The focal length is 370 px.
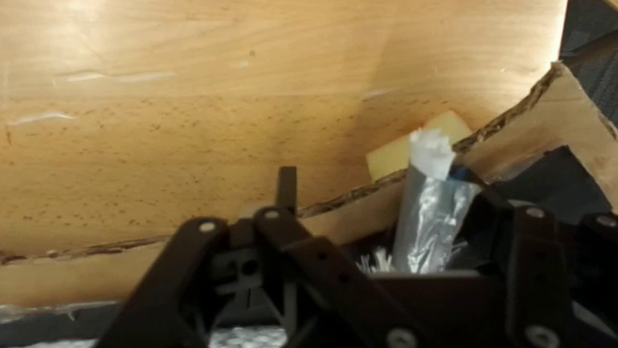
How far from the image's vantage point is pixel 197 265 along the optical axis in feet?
0.315

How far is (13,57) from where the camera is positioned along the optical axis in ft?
0.756

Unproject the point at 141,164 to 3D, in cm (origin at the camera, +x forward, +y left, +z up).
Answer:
(24.1, 10.7, 0.6)

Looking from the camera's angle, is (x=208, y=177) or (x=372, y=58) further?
(x=208, y=177)

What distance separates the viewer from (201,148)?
0.236 m

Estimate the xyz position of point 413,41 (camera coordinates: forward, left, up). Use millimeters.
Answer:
(212, -59, 75)

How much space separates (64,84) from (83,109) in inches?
0.72

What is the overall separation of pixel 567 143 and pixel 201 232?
0.449 feet

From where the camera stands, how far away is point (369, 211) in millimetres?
155

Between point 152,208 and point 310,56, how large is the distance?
14.2 centimetres

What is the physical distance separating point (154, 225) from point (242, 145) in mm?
83

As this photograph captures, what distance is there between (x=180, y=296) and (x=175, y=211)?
0.564 ft

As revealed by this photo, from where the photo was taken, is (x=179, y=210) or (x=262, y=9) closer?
(x=262, y=9)

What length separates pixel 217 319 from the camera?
112 millimetres

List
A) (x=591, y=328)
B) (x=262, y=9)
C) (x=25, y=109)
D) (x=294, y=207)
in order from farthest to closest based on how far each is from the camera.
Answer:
(x=25, y=109) → (x=262, y=9) → (x=294, y=207) → (x=591, y=328)

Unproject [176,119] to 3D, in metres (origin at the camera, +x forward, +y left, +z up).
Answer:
(0.233, 0.082, 0.034)

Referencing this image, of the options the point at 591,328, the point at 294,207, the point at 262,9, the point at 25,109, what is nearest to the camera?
the point at 591,328

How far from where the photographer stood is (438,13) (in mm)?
207

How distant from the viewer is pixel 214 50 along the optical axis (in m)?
0.221

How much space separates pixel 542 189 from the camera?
5.76 inches

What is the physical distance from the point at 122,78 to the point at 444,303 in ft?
0.725

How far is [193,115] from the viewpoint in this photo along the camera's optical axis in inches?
9.10

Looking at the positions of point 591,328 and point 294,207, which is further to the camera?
point 294,207
